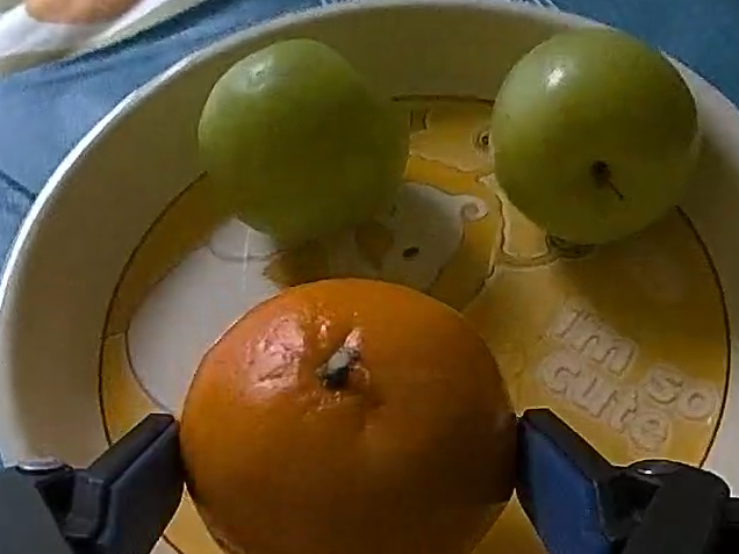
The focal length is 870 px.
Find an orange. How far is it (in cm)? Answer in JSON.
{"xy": [348, 422], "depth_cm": 12.6}
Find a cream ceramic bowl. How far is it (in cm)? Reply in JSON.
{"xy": [70, 353], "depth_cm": 20.8}
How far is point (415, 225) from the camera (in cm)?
23.5
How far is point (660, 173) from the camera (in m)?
0.193
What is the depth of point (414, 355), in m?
0.131
